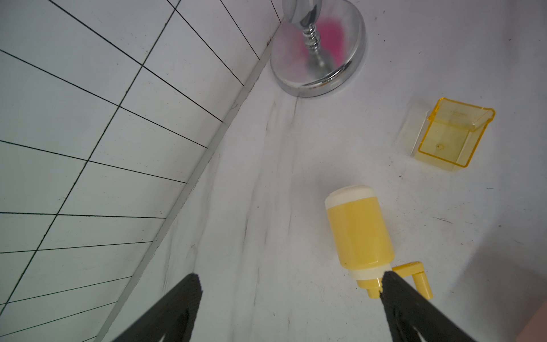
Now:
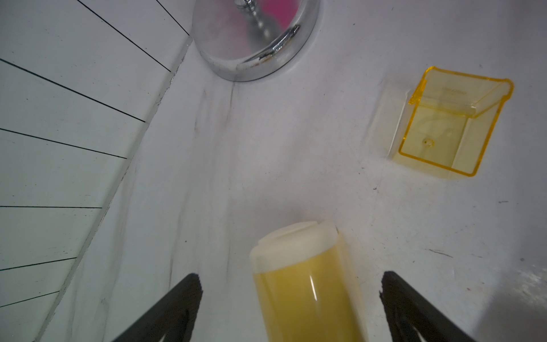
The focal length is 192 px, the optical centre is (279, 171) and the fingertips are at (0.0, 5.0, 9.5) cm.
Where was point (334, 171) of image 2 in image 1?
[371, 163]
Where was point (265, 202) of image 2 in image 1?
[319, 182]
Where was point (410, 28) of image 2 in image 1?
[431, 68]
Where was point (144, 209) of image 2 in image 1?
[224, 184]
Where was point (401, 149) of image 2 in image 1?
[420, 149]
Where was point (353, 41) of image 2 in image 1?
[389, 74]
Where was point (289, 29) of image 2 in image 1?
[344, 64]
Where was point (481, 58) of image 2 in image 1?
[481, 92]
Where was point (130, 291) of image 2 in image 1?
[213, 240]
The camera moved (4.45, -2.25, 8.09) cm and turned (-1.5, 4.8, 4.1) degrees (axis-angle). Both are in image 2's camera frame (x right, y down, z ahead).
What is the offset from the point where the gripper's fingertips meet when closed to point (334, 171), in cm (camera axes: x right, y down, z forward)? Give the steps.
Match in image 1: (371, 163)
Lens distortion: small
Without the rotation = (371, 163) rotated by (1.5, -4.8, -4.1) degrees = (351, 153)
Shift in y = 153 - 171 = -18 px
Pixels from centre = 153 - 171 = -18 px
Depth = (focal length * move down - pixels from centre * move ahead) / shift = (192 * (-2.25) - (-18) * 8.09) / (-18) = (-432 - (-145.62)) / (-18) = -286.38 / (-18) = 15.9 cm
Right of the camera = (x - centre x) * depth / focal length = (334 - 279) * 15.9 / 192 = 4.6 cm
Down from the camera = (y - centre y) * depth / focal length = (171 - 171) * 15.9 / 192 = 0.0 cm
Offset = (right, down, depth) - fingertips = (4.6, 0.0, 15.9) - (0.0, 5.0, 9.5) = (4.6, -5.0, 6.4) cm
Is that point where the fingertips would close? no
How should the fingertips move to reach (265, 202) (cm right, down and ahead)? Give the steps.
Match in image 1: (319, 182)
Lens distortion: small
Without the rotation = (319, 182) rotated by (1.5, -4.8, -4.1) degrees = (303, 175)
Shift in x = 303 - 265 = 38 px
Pixels from centre = 303 - 279 = 24 px
Depth = (focal length * move right - pixels from centre * move ahead) / shift = (192 * 4.45 - 24 * 8.09) / 38 = (854.4 - 194.16) / 38 = 660.24 / 38 = 17.4 cm
Right of the camera = (x - centre x) * depth / focal length = (265 - 279) * 17.4 / 192 = -1.3 cm
Down from the camera = (y - centre y) * depth / focal length = (202 - 171) * 17.4 / 192 = 2.8 cm
Offset = (right, down, depth) - fingertips = (-1.3, 2.8, 17.4) - (0.0, 5.0, 9.5) = (-1.3, -2.2, 7.9) cm
Is that point where the fingertips would close? no
